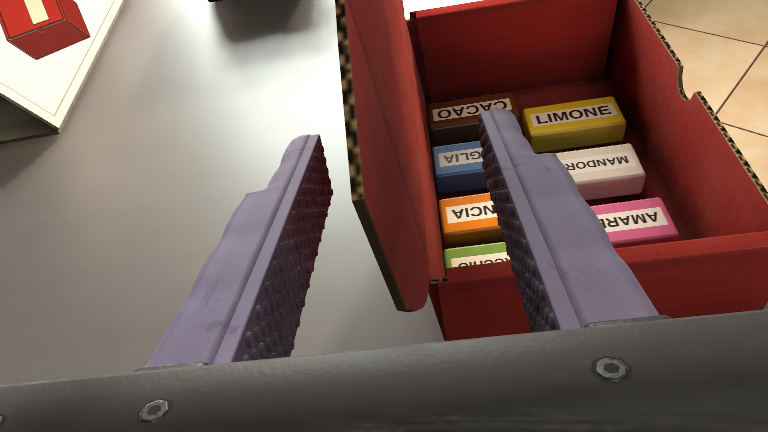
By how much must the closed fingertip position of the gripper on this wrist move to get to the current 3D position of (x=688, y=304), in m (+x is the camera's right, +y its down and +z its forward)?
(0.121, 0.060, 0.036)

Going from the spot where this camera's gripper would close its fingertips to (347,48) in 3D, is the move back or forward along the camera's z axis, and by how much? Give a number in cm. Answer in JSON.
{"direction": "back", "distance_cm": 6.5}

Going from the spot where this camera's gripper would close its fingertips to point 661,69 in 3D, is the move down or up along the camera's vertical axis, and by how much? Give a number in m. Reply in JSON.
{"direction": "up", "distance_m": 0.059}

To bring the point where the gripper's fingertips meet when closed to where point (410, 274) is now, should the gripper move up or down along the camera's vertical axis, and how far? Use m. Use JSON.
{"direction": "down", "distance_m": 0.040}

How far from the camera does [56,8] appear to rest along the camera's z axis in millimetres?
537

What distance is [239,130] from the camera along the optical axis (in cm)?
44.0

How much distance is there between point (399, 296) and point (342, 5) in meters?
0.077

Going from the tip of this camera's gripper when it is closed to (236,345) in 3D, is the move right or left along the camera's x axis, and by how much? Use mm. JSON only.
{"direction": "left", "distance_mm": 33}

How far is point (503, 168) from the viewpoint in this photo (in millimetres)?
154

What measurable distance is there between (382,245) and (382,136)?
45 mm

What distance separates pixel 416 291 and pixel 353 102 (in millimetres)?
71

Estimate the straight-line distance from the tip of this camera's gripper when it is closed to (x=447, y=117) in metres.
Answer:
0.182

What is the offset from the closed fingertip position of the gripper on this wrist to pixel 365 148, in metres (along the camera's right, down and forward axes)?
(-0.011, 0.006, -0.069)

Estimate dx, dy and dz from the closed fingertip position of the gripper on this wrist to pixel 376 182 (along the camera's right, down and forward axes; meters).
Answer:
(-0.009, 0.014, -0.062)

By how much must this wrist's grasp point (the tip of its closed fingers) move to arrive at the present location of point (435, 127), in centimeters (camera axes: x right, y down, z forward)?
(2.7, -3.5, 16.9)

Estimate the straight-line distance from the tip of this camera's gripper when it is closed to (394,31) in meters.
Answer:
0.093

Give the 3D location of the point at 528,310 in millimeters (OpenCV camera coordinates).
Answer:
(32, 21, 129)

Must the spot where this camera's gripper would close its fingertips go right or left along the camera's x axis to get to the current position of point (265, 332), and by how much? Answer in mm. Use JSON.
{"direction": "left", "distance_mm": 31}

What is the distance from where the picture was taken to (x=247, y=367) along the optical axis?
0.266 feet

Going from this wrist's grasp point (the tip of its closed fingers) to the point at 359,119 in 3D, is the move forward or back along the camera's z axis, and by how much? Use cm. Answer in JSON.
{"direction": "back", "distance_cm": 7.0}
